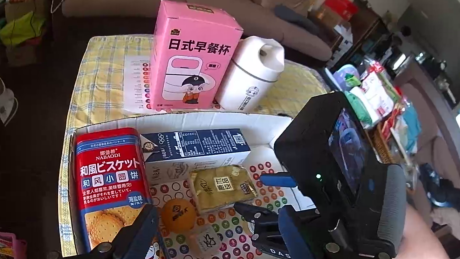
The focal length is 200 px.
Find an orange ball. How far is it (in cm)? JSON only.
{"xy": [178, 213], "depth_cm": 18.8}
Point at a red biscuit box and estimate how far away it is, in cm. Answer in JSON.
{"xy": [111, 193], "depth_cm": 14.2}
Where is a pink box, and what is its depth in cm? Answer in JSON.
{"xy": [194, 53], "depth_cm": 22.5}
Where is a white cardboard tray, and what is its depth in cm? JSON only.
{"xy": [260, 123], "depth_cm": 28.4}
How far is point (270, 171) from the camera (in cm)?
30.7
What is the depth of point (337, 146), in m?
0.095
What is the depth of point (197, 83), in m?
0.272
